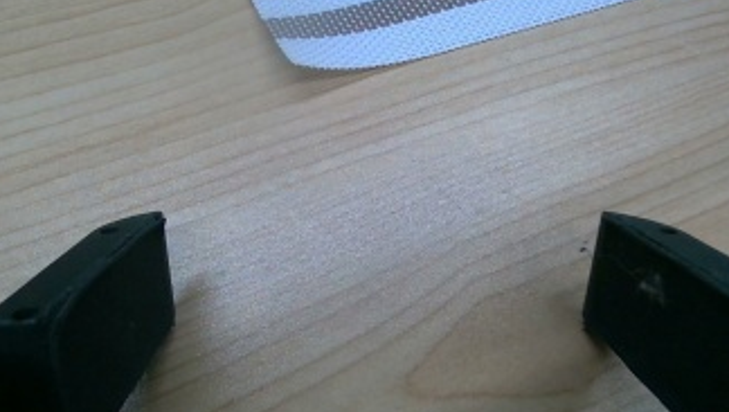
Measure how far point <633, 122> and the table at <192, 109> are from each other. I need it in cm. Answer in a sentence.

The distance is about 11.3 cm.

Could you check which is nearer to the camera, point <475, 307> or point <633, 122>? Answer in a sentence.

Pretty sure it's point <475, 307>.

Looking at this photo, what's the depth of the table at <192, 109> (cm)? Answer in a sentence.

I'd estimate 12.3 cm.

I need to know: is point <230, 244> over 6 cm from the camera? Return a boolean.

true

